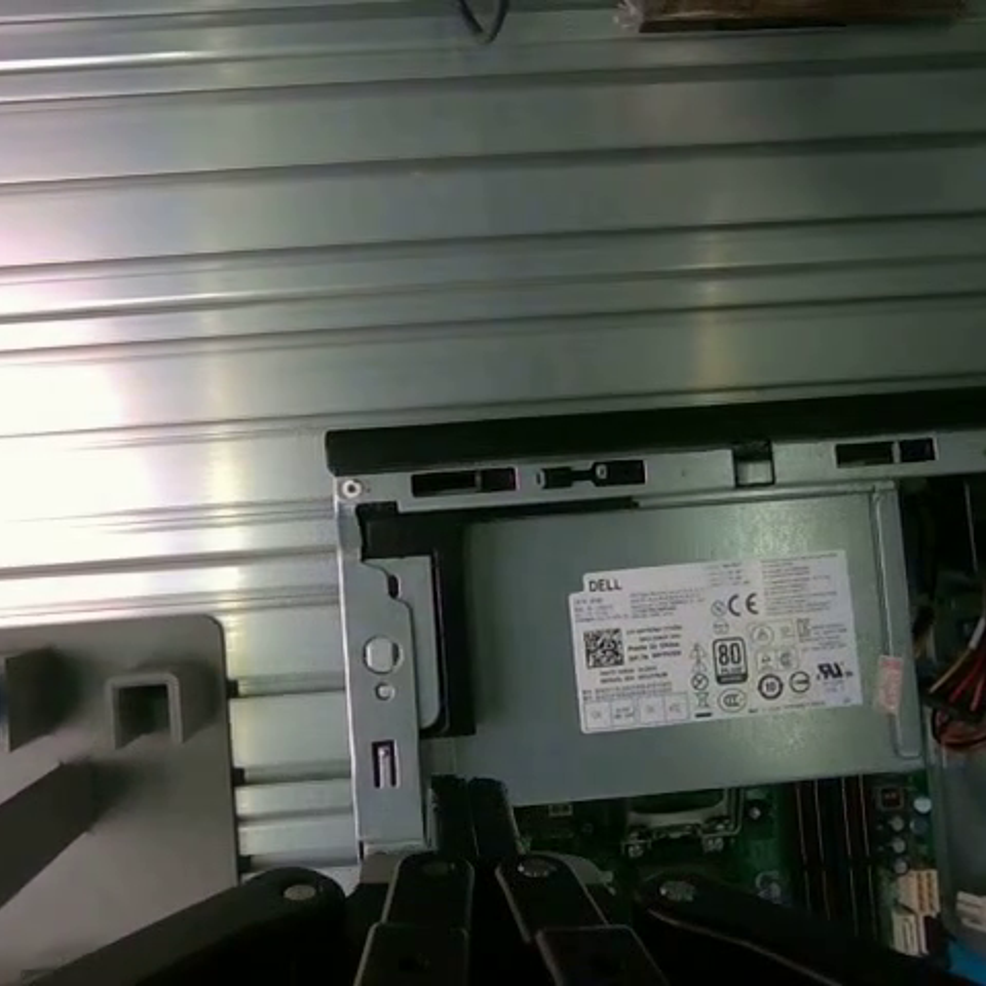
Drag the big grey box at [662, 637] horizontally toward the nearest side edge of the frame. Which of its sides is at the front, right or left?
Right.
To push the grey holder at [66, 824] off the farther of the photo's left and right edges, which side of it do I poke, right or left?
Left.
Were the photo reflected across its vertical midline, where would the big grey box at [662, 637] end up, left or right?
Left.
